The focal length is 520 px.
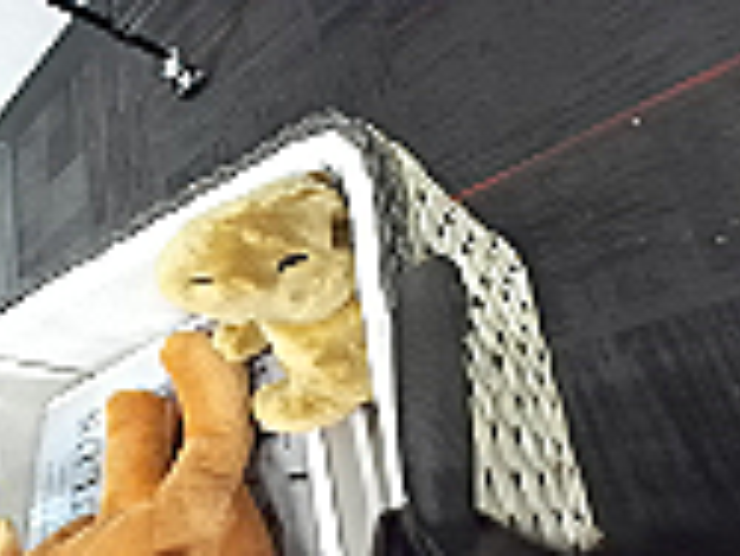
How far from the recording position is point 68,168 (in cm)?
155.6

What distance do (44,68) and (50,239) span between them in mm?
533

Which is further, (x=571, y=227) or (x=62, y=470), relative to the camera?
(x=571, y=227)

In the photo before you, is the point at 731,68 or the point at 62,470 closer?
the point at 62,470

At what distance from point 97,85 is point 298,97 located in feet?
2.845

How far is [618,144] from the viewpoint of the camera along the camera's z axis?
2.157 feet

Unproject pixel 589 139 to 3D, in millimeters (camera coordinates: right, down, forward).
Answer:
(281, -179, 678)

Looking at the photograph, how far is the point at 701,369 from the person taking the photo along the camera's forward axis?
1.900 ft

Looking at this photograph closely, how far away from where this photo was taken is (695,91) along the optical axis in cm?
61.6

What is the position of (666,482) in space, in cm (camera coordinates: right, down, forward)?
(32.8, 22.7, 58.3)

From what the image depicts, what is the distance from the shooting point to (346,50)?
93.5cm

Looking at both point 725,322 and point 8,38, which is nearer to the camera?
point 725,322

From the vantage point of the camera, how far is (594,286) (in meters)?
0.653

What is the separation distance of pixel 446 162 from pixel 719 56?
0.346 meters

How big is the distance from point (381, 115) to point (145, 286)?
0.648 metres

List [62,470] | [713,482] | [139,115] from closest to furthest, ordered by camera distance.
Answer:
1. [62,470]
2. [713,482]
3. [139,115]

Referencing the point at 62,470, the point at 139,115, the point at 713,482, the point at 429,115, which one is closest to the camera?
the point at 62,470

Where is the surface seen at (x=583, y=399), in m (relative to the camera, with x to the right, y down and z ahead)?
(0.261, 0.149, 0.643)

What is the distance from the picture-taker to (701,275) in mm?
591

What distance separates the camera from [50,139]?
1.668 meters

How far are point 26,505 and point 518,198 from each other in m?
0.642

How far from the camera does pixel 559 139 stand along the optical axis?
2.291 ft

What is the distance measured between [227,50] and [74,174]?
727mm
